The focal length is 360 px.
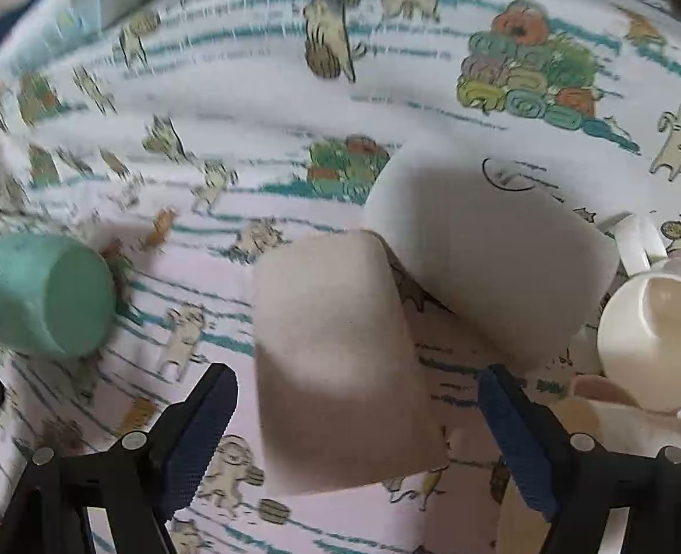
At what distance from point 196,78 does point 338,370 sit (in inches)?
7.41

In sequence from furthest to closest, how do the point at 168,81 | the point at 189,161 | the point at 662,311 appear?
the point at 189,161 → the point at 168,81 → the point at 662,311

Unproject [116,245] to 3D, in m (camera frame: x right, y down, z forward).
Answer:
(-0.190, -0.025, 0.260)

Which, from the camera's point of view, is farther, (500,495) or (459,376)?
(459,376)

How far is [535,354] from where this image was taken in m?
0.140

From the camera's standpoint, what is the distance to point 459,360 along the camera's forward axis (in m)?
0.182

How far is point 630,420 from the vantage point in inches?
3.39

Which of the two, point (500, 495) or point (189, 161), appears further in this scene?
point (189, 161)

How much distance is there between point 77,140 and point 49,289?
0.189m

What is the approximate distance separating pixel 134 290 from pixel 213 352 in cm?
8.9

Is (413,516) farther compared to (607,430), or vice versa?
(413,516)

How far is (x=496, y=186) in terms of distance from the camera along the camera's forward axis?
141mm

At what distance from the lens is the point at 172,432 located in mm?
74

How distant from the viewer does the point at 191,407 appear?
8.5 cm

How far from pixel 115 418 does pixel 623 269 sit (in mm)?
313

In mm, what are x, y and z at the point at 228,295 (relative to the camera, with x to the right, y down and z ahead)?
(-72, 12, 222)

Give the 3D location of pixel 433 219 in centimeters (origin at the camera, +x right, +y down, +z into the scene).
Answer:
(4.0, -2.5, 15.0)

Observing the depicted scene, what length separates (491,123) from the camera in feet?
0.534

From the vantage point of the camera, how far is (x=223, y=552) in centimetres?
14.1

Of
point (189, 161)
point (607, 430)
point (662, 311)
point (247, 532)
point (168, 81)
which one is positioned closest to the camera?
point (607, 430)

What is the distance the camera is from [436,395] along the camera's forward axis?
0.574 ft

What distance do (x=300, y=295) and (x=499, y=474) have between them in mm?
132

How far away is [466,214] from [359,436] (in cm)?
9.7
